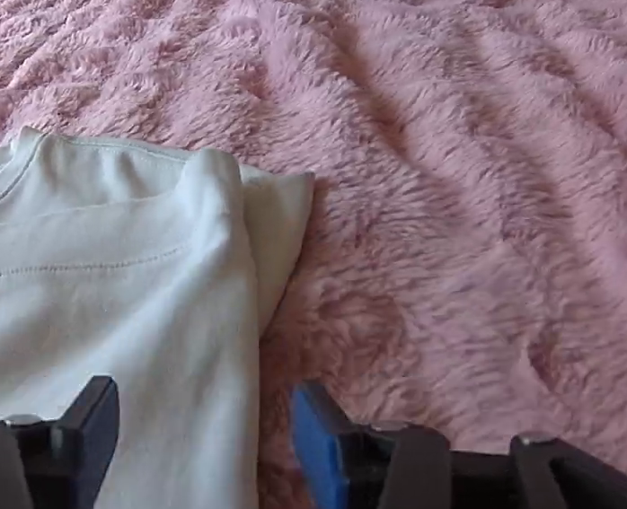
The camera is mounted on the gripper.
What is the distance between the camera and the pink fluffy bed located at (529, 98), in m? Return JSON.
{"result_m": 0.358}
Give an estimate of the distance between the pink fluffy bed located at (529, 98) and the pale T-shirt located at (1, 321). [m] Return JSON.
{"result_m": 0.297}
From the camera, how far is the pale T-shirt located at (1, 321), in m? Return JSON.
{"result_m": 0.274}
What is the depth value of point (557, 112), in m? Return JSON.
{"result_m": 0.342}
